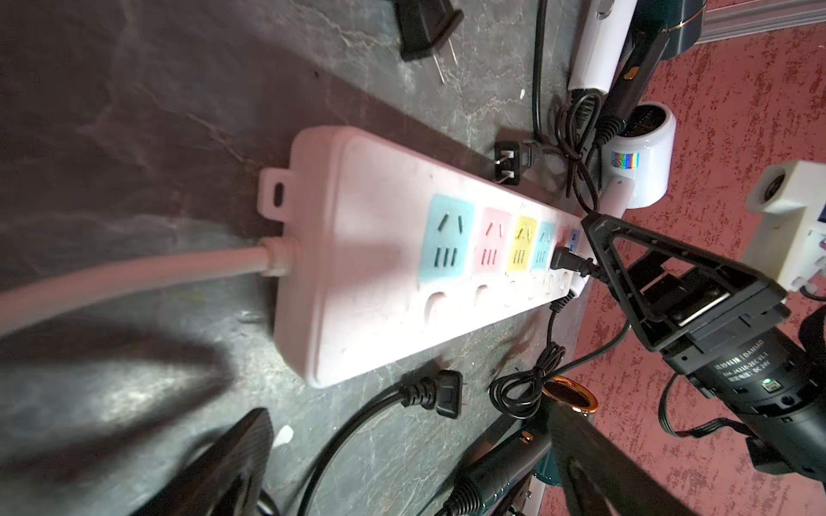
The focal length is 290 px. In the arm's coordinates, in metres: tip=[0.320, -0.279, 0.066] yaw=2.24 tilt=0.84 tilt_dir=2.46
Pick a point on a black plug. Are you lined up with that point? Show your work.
Black plug: pixel (434, 393)
Spot straight below the gripper: (323, 351)
Gap right in the image ≈ 0.066 m
Gap up in the image ≈ -0.056 m
Image right, in the arm's axes = (cos(yaw), sin(yaw)) = (cos(2.24), sin(2.24)) = (-0.620, 0.784)
Image up, in the arm's axes = (-sin(yaw), cos(yaw)) = (-0.784, -0.620)
Move = gap right × image right + gap up × image up = 0.066 × (-0.620, 0.784) + (-0.056) × (-0.784, -0.620) = (0.003, 0.086) m
Goal = tip + move = (0.320, -0.279) + (0.003, 0.086) = (0.323, -0.193) m
Length of the move = √(0.003² + 0.086²) = 0.086 m
Lined up (within 0.02 m)? 0.086 ≥ 0.02, so no
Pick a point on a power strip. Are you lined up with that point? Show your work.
Power strip: pixel (428, 248)
Spot straight below the gripper: (323, 351)
Gap right in the image ≈ 0.033 m
Gap up in the image ≈ 0.044 m
Image right, in the arm's axes = (cos(yaw), sin(yaw)) = (cos(2.24), sin(2.24)) = (-0.620, 0.784)
Image up, in the arm's axes = (-sin(yaw), cos(yaw)) = (-0.784, -0.620)
Move = gap right × image right + gap up × image up = 0.033 × (-0.620, 0.784) + 0.044 × (-0.784, -0.620) = (-0.055, -0.001) m
Goal = tip + move = (0.320, -0.279) + (-0.055, -0.001) = (0.265, -0.280) m
Length of the move = √((-0.055)² + (-0.001)²) = 0.055 m
Lined up (within 0.02 m)? 0.055 ≥ 0.02, so no
